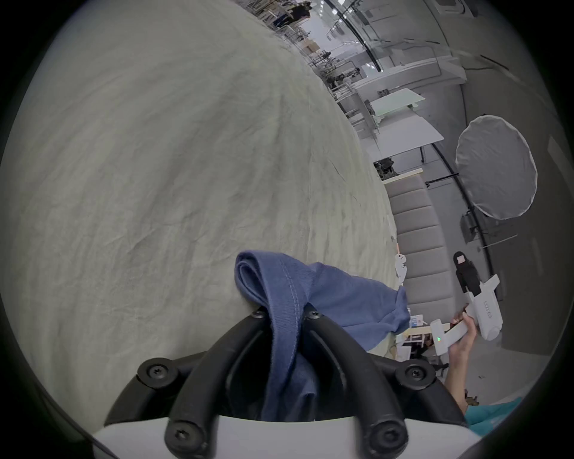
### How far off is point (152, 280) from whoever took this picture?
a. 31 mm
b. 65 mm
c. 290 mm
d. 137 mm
b

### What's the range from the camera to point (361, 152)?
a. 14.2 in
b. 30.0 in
b

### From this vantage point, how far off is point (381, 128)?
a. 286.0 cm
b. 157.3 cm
a

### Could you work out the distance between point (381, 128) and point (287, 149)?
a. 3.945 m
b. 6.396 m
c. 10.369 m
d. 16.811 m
a

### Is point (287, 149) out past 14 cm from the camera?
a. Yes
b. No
a

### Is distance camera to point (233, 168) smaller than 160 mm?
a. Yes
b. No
a

